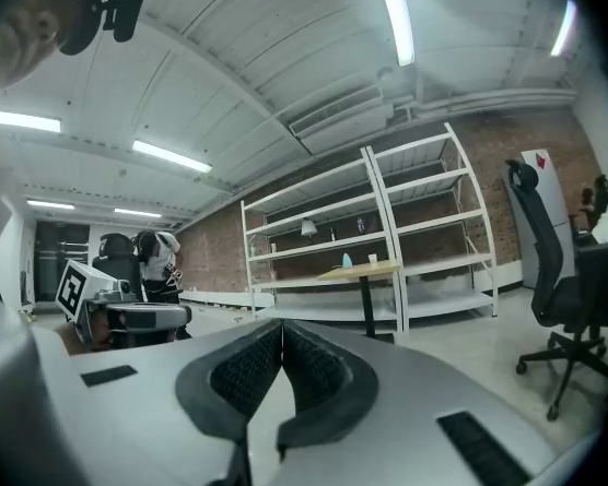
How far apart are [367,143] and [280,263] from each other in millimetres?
2454

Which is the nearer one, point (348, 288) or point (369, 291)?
point (369, 291)

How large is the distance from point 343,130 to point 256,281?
116.89 inches

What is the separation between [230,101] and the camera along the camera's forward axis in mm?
1493

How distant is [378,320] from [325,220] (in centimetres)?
152.6

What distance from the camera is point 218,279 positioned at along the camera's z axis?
144.56 inches

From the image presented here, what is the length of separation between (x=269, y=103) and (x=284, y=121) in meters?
0.34

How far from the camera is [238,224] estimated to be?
340.9cm

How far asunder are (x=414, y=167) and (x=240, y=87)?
2340mm

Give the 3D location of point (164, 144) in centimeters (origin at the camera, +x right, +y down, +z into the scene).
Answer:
(-205.8, -149.1, 173.0)

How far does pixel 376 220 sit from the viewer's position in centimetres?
221.4

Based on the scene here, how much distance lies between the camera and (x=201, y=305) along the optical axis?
3701 millimetres

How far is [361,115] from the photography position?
177.4cm

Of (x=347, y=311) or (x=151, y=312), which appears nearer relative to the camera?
(x=151, y=312)

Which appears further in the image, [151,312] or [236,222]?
[236,222]

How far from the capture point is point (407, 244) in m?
2.02

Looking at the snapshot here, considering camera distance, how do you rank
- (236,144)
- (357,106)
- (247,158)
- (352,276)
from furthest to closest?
(247,158) > (236,144) > (357,106) > (352,276)

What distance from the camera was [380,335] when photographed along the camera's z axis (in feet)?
4.80

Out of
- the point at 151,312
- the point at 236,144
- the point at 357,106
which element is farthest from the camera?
the point at 236,144

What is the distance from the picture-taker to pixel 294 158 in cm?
301.9

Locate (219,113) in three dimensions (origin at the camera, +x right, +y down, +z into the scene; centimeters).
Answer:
(-105.0, -169.0, 161.1)

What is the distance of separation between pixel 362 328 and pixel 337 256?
1.06 m

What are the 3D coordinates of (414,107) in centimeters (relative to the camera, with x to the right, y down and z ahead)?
(156.1, -179.4, 165.6)
